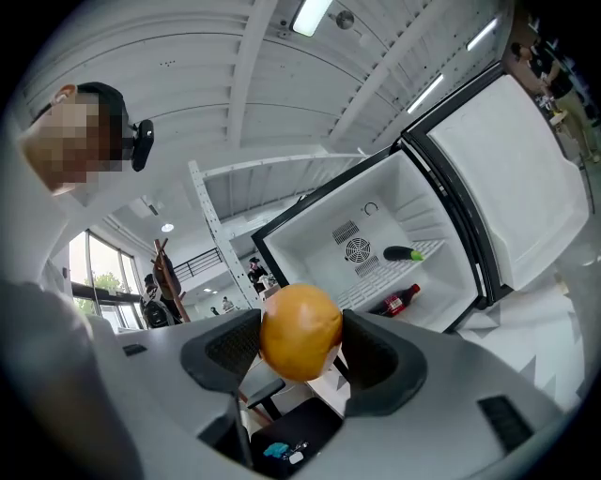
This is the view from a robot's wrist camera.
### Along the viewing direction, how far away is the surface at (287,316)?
3.7 inches

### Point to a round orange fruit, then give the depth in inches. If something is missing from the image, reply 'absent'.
(300,329), 3.5 inches

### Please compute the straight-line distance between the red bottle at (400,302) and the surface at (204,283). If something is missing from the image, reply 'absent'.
268.1 inches

